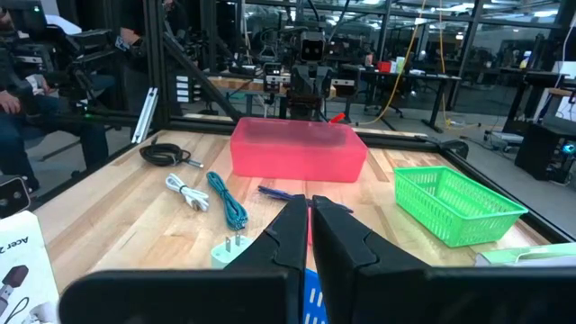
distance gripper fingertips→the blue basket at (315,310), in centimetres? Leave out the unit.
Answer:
17.1
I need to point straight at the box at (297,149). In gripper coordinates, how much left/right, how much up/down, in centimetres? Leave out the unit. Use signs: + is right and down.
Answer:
[0.9, 11.3]
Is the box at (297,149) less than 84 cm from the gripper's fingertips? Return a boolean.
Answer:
True
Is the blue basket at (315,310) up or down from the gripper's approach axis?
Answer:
down
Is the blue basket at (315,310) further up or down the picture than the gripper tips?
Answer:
Down
